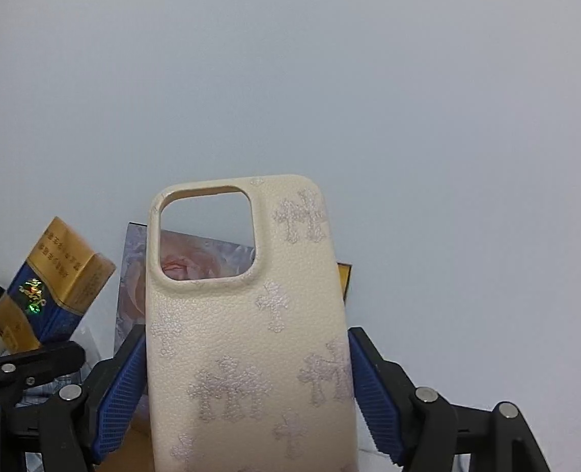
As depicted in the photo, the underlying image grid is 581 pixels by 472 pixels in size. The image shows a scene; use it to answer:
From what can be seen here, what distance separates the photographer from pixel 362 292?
1.122ft

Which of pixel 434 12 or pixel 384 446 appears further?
pixel 434 12

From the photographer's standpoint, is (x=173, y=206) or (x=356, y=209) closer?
(x=356, y=209)

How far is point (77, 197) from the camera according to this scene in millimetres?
391

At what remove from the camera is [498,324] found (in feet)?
1.049

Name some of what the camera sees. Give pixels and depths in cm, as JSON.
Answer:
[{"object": "cream phone case", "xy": [254, 366], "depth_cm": 9.4}]

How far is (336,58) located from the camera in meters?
0.297

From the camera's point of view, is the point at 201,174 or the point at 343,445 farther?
the point at 201,174

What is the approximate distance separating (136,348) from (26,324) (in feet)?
0.345

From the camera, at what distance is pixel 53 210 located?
40.8cm

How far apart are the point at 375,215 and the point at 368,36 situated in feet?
0.650

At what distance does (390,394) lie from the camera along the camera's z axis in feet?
0.248

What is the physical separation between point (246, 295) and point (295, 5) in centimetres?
34.0

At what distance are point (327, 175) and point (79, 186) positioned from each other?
0.356 m

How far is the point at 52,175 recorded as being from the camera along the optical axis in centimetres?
39.6

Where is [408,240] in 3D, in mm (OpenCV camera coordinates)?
(128, 4, 323)

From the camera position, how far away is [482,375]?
33.4 cm

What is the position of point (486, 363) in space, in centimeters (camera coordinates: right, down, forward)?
(26.6, 16.1, 33.1)
